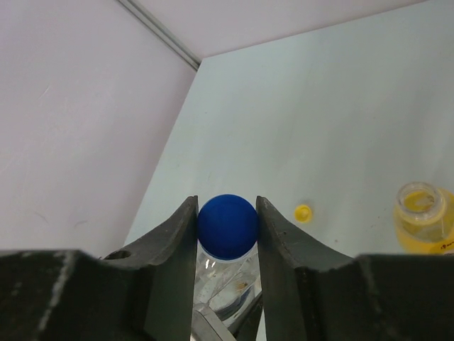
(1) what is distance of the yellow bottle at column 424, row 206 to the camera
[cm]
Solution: 20.3
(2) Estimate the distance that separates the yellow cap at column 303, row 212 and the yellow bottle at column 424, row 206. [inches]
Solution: 10.8
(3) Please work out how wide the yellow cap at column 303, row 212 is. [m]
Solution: 0.030
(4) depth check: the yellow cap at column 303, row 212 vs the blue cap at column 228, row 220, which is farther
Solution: yellow cap
